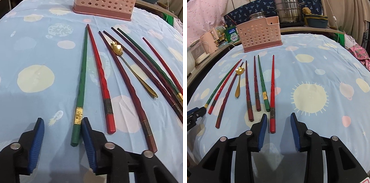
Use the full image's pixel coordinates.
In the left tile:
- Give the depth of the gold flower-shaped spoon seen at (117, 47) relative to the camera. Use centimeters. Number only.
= 21.2
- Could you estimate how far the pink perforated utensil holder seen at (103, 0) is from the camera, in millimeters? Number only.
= 301
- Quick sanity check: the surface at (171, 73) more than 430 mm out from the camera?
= Nope.
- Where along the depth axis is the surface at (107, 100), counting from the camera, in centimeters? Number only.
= 15.0
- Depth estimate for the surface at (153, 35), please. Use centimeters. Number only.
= 31.7
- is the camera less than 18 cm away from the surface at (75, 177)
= Yep.
